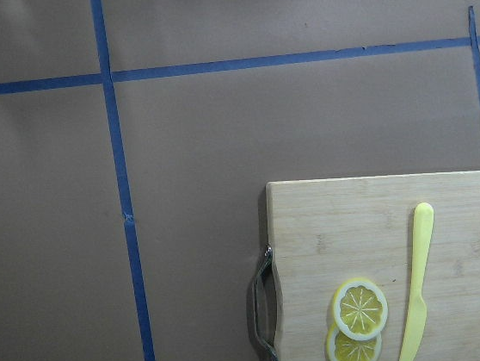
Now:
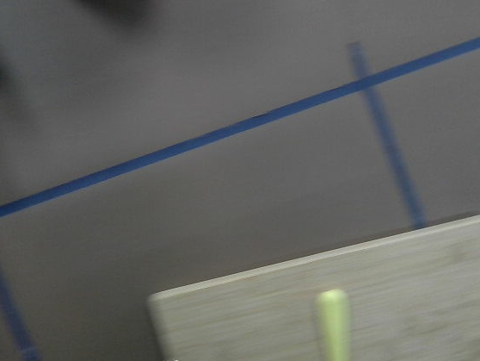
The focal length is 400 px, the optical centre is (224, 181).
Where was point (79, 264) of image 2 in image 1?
[203, 140]
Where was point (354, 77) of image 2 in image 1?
[465, 33]
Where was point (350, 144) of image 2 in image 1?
[453, 86]
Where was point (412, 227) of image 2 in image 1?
out of view
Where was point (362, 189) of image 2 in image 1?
[456, 127]
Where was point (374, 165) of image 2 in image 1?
[469, 109]
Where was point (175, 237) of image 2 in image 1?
[295, 134]
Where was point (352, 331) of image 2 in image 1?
[434, 244]
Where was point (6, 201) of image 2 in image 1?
[147, 65]
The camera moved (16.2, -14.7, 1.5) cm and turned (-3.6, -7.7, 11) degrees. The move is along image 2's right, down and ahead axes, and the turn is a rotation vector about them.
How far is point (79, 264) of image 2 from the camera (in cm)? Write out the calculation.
Match in image 1: (203, 140)
Lens distortion: small
Without the rotation = (203, 140) rotated by (3.6, 7.7, -11) degrees = (247, 114)
Shift in x = 247 - 79 = 168 px
Pixels from centre = 247 - 224 = 23 px
Depth = (focal length * move right - pixels from centre * move ahead) / shift = (400 * 16.2 - 23 * 1.5) / 168 = (6480 - 34.5) / 168 = 6445.5 / 168 = 38.4 cm
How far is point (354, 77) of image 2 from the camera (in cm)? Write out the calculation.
Match in image 1: (465, 33)
Lens distortion: small
Without the rotation = (465, 33) rotated by (3.6, 7.7, -11) degrees = (513, -67)
Shift in x = 513 - 354 = 159 px
Pixels from centre = 513 - 224 = 289 px
Depth = (focal length * move right - pixels from centre * move ahead) / shift = (400 * 16.2 - 289 * 1.5) / 159 = (6480 - 433.5) / 159 = 6046.5 / 159 = 38.0 cm
